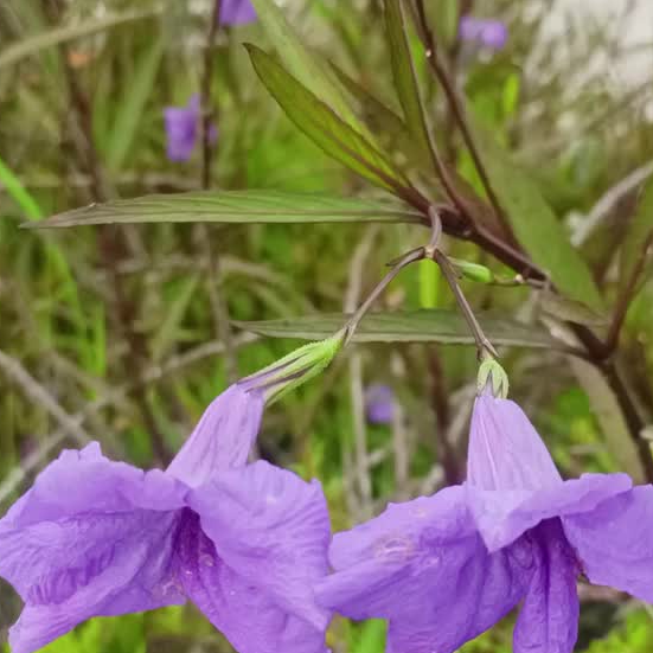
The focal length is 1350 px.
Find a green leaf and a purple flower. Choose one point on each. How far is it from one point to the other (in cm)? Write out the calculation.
Green leaf: at (235, 209), depth ≈ 18.8 cm
Purple flower: at (522, 562), depth ≈ 16.9 cm
Difference across the image ≈ 5.8 cm
Depth difference = 18.8 - 16.9 = 1.9 cm
Total distance = √(difference across the image² + depth difference²) = √(5.8² + 1.9²) = 6.1 cm
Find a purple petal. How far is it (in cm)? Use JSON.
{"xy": [263, 577], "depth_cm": 16.0}
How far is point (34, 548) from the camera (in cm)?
16.7
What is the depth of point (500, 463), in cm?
16.8
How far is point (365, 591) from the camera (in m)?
0.153
